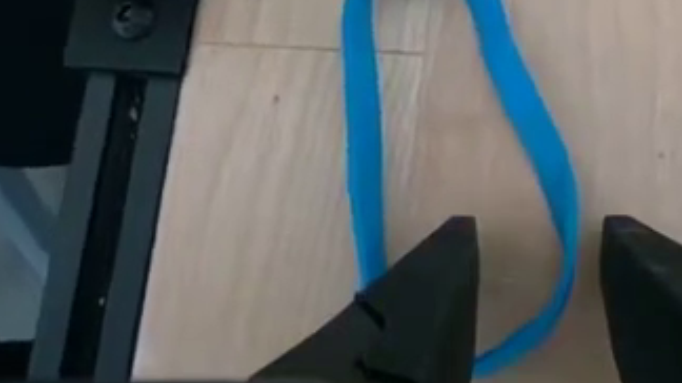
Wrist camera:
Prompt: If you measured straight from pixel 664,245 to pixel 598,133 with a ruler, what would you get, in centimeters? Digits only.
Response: 2

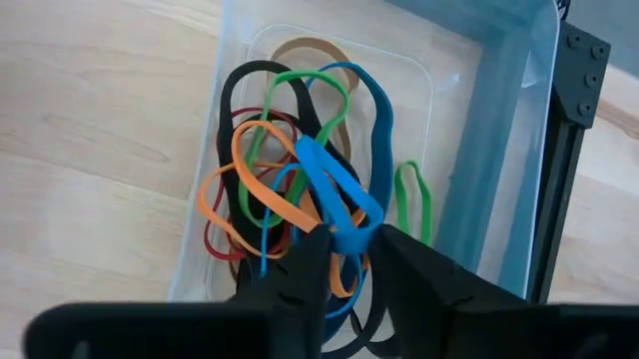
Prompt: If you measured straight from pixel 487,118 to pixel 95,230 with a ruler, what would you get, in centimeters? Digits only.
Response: 24

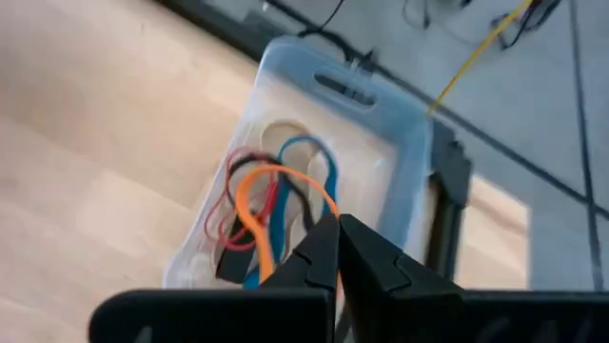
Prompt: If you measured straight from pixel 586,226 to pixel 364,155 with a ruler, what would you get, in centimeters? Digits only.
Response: 216

